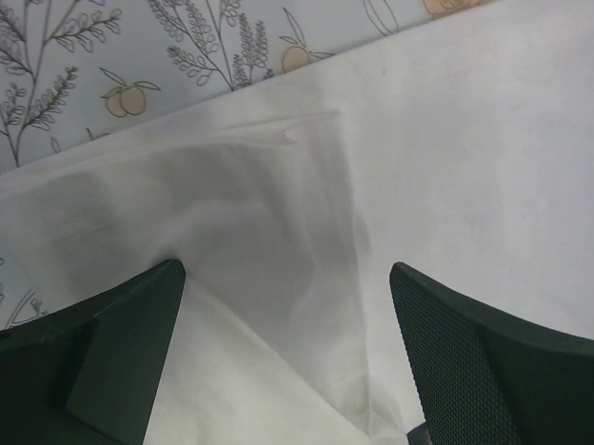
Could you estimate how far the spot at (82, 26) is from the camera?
About 11.9 centimeters.

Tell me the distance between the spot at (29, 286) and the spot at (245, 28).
Close to 12.7 centimeters.

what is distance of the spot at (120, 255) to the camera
It's 14.3 centimeters away.

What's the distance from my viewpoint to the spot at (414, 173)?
Estimated at 16.2 centimeters.

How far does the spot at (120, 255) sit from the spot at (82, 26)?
Roughly 8.1 centimeters in a straight line.

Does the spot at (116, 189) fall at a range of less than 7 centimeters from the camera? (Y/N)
N

